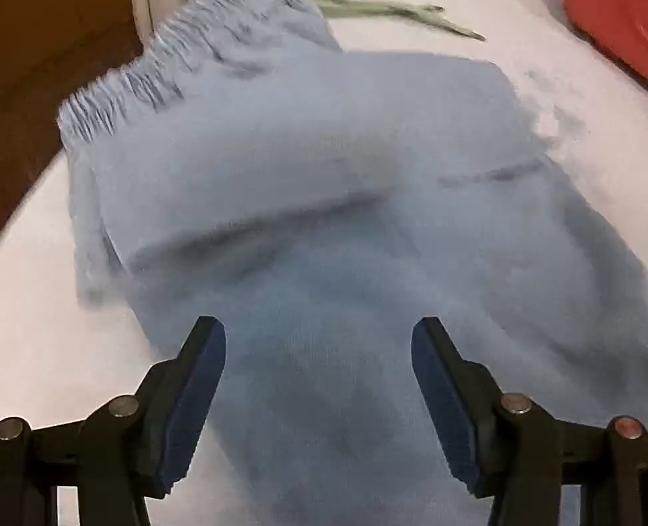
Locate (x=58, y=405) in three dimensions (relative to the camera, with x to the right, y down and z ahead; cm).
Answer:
(-14.4, 8.3, 18.2)

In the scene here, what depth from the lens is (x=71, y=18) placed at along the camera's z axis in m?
1.037

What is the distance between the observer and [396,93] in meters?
0.225

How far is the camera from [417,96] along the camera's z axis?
22.8cm

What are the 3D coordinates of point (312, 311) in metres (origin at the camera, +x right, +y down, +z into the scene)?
(-0.006, 0.023, 0.191)

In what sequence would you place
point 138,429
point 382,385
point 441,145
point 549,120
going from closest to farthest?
1. point 138,429
2. point 382,385
3. point 441,145
4. point 549,120

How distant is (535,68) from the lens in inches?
12.54

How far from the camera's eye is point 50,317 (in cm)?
19.7

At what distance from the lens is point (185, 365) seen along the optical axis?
9.3 cm

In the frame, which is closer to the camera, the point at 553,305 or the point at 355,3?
the point at 553,305

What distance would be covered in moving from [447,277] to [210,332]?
0.437ft

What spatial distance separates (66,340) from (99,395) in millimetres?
37

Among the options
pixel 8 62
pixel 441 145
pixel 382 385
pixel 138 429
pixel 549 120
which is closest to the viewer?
pixel 138 429

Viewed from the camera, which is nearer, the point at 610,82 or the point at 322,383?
the point at 322,383

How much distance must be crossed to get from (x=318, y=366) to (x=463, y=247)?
0.321 ft

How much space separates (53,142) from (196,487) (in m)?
1.322

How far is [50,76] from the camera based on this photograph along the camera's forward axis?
1178 mm

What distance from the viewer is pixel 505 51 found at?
32.2 centimetres

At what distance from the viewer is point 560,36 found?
34.9cm

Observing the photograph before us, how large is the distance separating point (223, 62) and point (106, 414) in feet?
0.713

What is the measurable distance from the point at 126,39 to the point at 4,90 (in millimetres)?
525

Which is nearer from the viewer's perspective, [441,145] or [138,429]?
[138,429]

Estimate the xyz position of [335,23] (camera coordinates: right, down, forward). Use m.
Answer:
(0.011, -0.201, 0.303)
